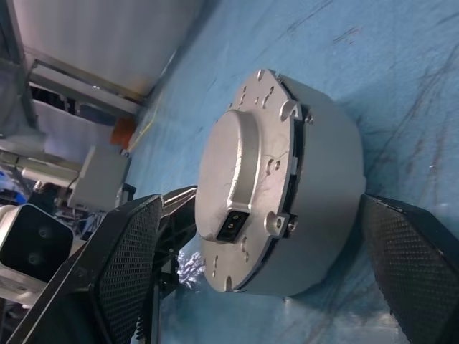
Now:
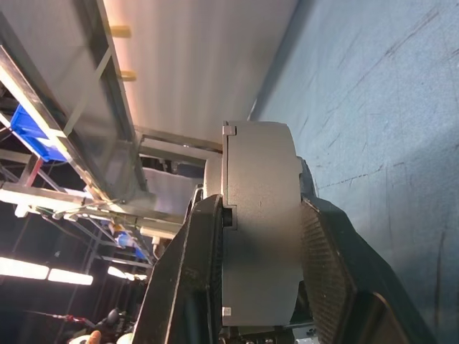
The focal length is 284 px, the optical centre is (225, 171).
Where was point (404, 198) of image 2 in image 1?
hidden
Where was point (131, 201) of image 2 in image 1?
[12, 137]
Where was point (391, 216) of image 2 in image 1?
hidden
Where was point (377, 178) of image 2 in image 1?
hidden
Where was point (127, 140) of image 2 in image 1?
[12, 61]
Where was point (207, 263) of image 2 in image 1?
on the gripper
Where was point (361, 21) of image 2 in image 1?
out of view
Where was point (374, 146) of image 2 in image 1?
hidden
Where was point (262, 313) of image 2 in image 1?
moved
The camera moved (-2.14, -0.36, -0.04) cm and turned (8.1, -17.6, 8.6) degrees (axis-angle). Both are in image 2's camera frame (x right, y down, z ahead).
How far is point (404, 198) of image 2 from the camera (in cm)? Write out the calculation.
In image 1: hidden, so can't triangulate
Depth by eye ≈ 16.7 cm
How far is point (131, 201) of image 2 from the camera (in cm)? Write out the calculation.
In image 1: (12, 137)
Lens distortion: small
Corrected for the turn = (12, 137) rotated by (-8.1, 17.6, -8.6) degrees = (126, 201)
Parallax in x = 126 - 131 = -5 px, too small to triangulate
Depth by eye ≈ 90.3 cm
